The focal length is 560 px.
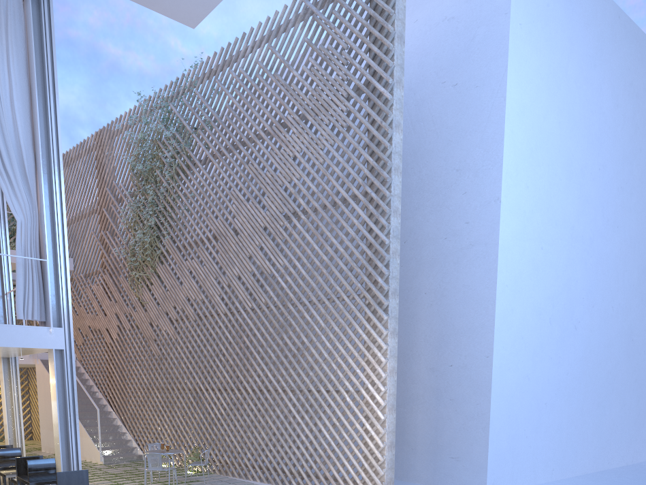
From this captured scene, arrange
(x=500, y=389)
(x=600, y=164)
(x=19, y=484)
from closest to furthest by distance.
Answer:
1. (x=19, y=484)
2. (x=500, y=389)
3. (x=600, y=164)

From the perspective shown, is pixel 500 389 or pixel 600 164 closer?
pixel 500 389

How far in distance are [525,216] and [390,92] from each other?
5.07 feet

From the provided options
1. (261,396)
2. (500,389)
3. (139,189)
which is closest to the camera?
(500,389)

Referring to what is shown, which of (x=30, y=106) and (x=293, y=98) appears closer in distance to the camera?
(x=30, y=106)

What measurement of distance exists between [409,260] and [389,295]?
1206mm

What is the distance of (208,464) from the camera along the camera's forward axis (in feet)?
18.7

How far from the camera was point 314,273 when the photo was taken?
5.08 metres

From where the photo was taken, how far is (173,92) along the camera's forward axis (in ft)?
22.8

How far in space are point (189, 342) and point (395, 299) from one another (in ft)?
8.98

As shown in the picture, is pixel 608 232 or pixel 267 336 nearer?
pixel 267 336

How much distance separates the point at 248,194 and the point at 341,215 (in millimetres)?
1167

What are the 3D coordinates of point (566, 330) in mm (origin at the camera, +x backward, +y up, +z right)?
(-5688, -817, 2416)

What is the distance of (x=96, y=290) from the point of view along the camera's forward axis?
785 cm

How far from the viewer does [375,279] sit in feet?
15.5

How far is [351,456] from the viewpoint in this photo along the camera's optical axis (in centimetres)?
444

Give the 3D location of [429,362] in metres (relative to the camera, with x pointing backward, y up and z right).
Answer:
(-5.31, -1.06, 1.01)

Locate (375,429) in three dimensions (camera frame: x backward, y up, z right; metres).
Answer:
(-4.40, -1.43, 0.43)

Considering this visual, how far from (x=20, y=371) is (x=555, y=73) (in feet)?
28.2

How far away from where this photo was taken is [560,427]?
5469mm

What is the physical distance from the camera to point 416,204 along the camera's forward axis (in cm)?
582

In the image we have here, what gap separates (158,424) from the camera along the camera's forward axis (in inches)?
260

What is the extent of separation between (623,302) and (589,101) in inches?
81.6
